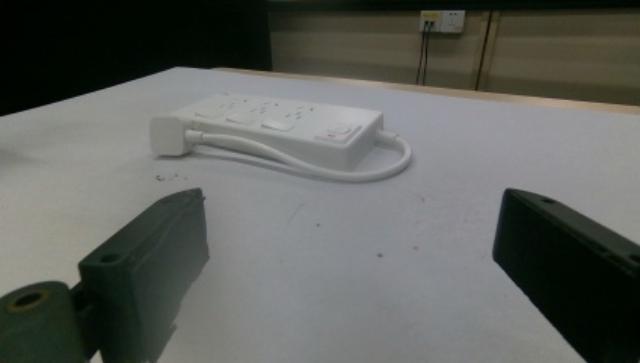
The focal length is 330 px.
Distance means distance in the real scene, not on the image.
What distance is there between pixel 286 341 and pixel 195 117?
0.843 feet

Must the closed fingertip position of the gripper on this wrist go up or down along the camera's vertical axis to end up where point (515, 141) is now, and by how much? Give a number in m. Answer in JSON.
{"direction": "up", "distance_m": 0.043}

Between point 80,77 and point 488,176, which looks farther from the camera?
point 80,77

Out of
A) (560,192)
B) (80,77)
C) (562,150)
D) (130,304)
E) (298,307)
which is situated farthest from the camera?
(80,77)

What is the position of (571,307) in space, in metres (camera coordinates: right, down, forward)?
(0.055, 0.028, 0.071)

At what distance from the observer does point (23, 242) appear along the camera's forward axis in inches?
8.45

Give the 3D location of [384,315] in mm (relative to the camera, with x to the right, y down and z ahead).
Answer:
(30, 63, 154)

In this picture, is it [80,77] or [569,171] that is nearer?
[569,171]

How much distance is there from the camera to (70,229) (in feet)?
0.74

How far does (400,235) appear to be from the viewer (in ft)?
0.66

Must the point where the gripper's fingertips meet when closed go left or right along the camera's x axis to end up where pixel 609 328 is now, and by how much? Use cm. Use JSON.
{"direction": "right", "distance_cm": 4.8}

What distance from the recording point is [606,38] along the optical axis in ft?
3.67

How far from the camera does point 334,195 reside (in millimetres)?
242

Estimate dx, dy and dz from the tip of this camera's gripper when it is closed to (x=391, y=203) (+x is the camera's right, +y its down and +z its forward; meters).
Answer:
(0.042, 0.009, 0.117)

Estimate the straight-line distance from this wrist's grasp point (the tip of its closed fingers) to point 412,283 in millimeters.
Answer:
82

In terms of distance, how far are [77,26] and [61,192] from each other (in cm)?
80.2

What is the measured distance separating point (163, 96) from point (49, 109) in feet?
0.51

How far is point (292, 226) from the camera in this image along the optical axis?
0.702 feet

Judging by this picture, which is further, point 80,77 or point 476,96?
point 80,77

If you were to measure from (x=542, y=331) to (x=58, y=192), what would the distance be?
34.1cm

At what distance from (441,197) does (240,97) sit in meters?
0.26

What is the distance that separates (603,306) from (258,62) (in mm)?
1479

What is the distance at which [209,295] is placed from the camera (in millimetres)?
170

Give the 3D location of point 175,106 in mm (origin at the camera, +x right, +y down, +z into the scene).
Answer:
(-196, -101, 447)

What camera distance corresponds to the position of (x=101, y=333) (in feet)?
0.20

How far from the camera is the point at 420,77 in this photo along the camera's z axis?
1.47 m

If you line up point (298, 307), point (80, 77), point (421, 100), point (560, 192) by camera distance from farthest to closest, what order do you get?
point (80, 77)
point (421, 100)
point (560, 192)
point (298, 307)
